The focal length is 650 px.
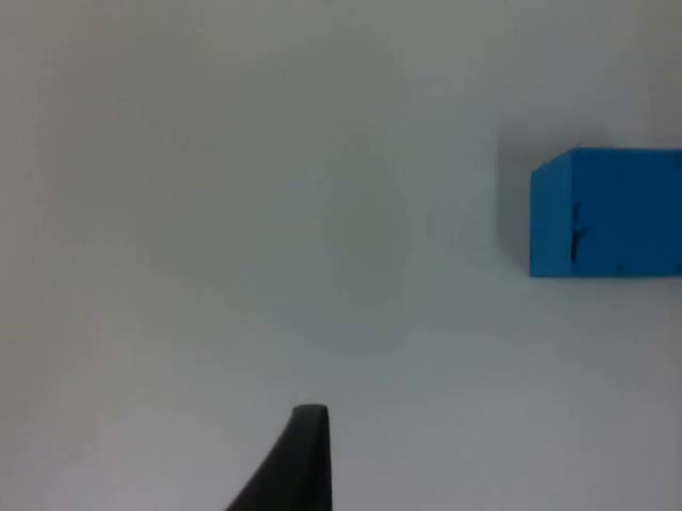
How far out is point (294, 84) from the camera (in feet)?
1.017

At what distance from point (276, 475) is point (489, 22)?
0.913 ft

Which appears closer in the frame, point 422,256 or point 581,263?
point 581,263

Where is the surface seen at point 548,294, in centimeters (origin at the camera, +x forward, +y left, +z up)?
(30.7, -9.5, -1.3)

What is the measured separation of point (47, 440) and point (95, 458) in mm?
23

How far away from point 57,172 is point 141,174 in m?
0.038

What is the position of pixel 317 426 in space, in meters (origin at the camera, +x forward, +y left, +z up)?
(0.105, 0.005, -0.026)

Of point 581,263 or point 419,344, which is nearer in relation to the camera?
point 581,263

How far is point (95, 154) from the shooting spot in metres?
0.305

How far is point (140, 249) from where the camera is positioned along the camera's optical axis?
0.995 feet

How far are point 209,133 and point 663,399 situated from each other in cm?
24.5

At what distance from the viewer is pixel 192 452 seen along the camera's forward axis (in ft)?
0.978

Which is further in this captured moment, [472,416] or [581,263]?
[472,416]

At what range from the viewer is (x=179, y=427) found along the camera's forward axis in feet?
0.980

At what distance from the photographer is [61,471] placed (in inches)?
11.65

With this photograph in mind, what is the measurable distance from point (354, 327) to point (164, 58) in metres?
0.155

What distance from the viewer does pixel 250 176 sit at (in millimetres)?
307

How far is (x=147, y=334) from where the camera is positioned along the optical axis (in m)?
0.301

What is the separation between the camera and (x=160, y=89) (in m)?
0.308

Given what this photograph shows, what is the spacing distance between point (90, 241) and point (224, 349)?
7.9 cm

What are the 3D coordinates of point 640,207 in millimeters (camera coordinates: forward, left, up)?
(259, -116, 24)
